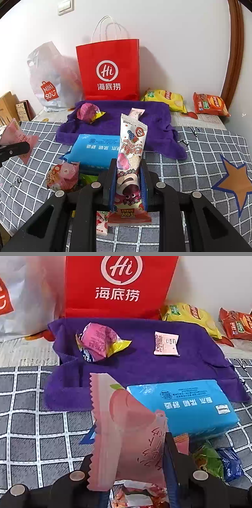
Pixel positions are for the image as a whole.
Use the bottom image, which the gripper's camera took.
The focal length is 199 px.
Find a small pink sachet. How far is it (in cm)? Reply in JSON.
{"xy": [166, 344], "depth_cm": 41.8}
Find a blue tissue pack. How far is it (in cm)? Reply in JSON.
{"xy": [186, 405], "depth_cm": 26.1}
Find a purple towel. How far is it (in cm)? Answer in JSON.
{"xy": [141, 363], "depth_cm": 38.2}
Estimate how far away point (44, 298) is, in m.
0.349
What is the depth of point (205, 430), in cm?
25.0
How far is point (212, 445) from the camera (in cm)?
29.4
